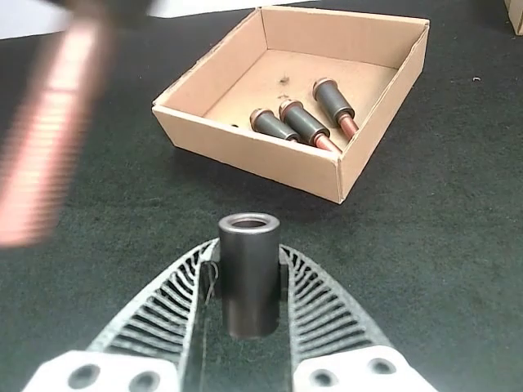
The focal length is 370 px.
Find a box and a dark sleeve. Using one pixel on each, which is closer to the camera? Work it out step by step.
Box: at (244, 147), depth ≈ 24.2 cm
Dark sleeve: at (250, 273), depth ≈ 11.1 cm
Comparison: 11.1 < 24.2
Closer to the camera: dark sleeve
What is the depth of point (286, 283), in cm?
11.5
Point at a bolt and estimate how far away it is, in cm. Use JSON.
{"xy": [49, 138], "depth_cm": 36.4}
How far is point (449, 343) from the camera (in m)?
0.17
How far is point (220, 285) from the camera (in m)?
0.12
